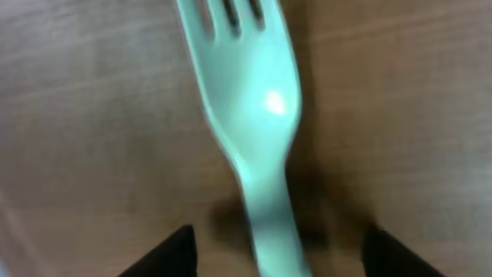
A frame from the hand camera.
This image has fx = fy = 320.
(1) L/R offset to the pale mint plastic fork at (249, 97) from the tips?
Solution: 1.0 cm left
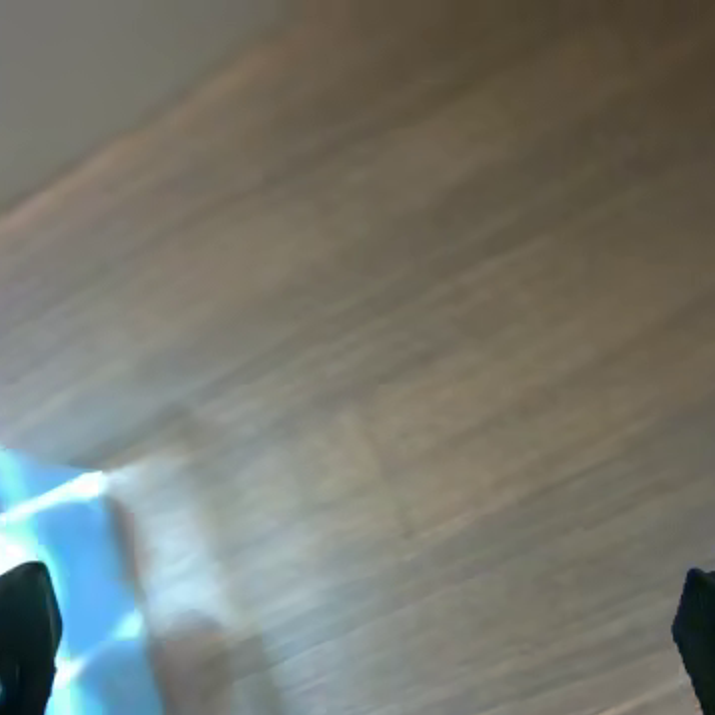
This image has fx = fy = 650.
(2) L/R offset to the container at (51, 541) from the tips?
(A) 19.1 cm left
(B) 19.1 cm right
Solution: A
